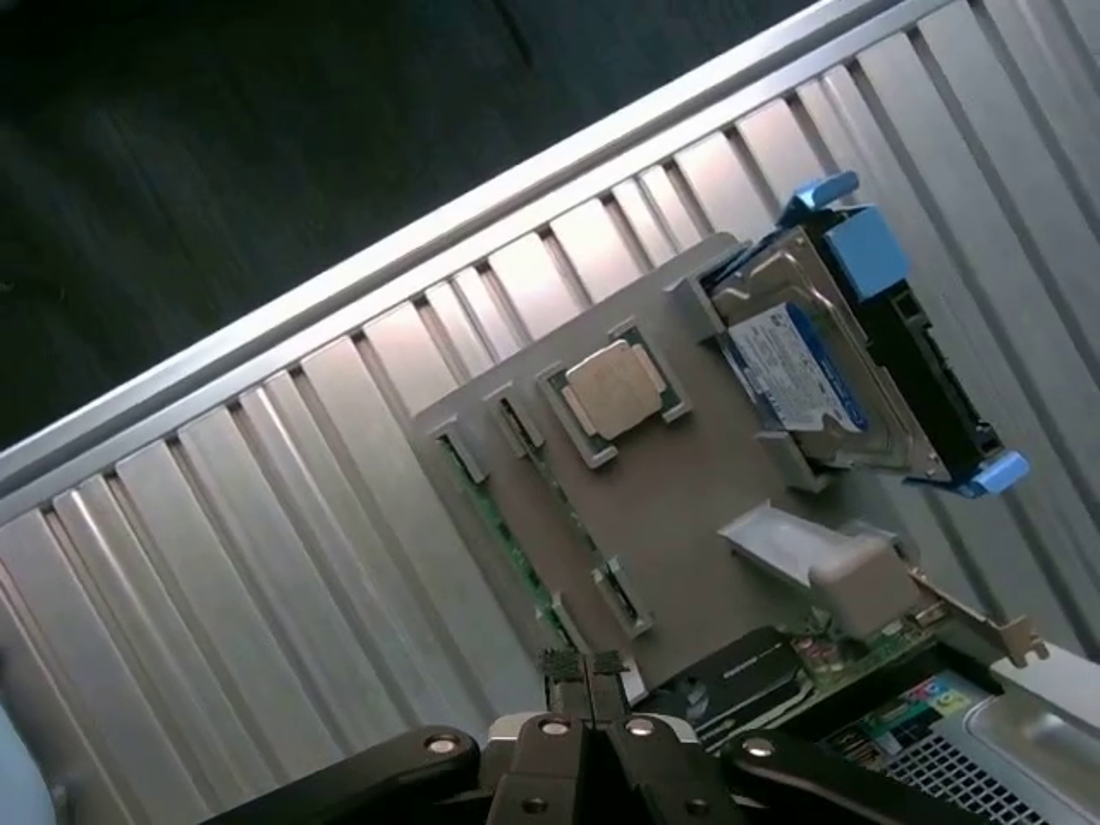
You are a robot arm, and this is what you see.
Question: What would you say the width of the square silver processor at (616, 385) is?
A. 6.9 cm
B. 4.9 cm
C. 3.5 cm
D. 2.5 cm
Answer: B.

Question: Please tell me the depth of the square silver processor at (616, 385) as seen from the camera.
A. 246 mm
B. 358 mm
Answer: B.

